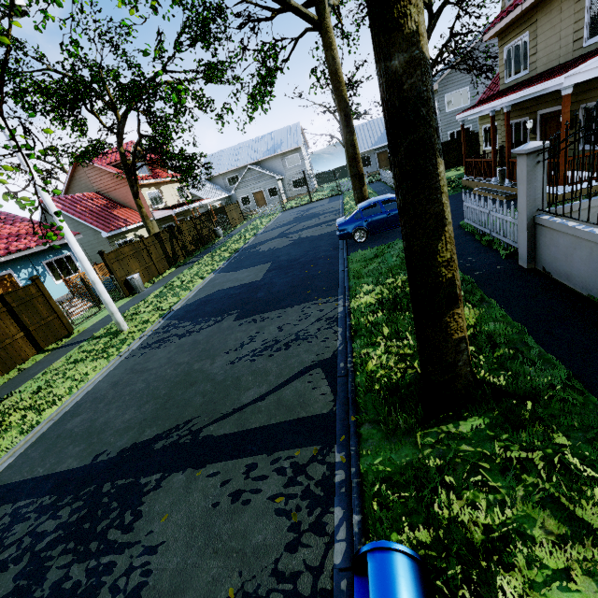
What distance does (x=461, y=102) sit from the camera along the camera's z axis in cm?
2639

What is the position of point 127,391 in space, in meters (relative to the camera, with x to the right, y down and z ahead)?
(-4.05, 2.17, 7.06)

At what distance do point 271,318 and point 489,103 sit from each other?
11940 millimetres

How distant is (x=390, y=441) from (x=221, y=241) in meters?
23.8

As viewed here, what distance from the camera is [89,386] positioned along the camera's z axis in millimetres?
7953

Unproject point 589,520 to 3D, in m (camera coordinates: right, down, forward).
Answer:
(2.45, 1.87, 2.53)

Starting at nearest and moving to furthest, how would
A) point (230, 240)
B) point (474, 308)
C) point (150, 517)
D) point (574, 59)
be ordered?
point (150, 517)
point (474, 308)
point (574, 59)
point (230, 240)

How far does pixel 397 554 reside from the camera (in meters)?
1.58

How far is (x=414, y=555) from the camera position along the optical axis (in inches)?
63.1

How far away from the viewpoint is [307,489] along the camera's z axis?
3613 millimetres

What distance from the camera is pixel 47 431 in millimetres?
6543

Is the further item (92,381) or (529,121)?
(529,121)

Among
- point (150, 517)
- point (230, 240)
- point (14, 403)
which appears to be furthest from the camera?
point (230, 240)

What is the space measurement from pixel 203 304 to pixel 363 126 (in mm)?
39267

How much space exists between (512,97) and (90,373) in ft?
52.5

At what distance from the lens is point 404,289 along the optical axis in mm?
7250

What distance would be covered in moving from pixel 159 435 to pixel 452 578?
465 cm

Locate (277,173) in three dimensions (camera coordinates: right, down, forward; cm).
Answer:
(-293, -1753, 4172)

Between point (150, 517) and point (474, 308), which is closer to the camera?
point (150, 517)

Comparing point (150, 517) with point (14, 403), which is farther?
point (14, 403)

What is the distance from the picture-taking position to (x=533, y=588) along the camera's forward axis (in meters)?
2.29

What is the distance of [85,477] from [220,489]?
8.61 feet

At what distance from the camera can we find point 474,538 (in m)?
2.63
